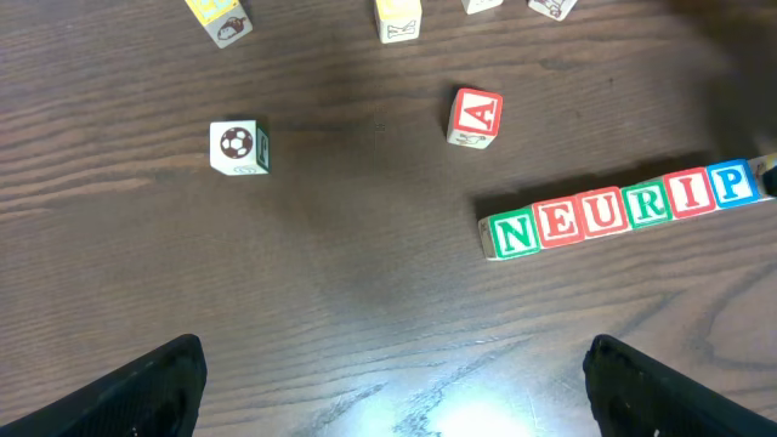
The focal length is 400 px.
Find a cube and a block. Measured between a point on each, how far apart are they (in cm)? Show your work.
Cube: at (397, 23), depth ≈ 27.3 cm
Block: at (238, 138), depth ≈ 25.4 cm
Gap in the image plane ≈ 13.3 cm
Depth gap = 27.3 - 25.4 = 1.9 cm
Total distance = √(gap in the image plane² + depth gap²) = √(13.3² + 1.9²) = 13.4 cm
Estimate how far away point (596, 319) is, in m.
0.277
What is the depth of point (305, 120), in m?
0.289
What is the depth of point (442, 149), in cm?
28.8
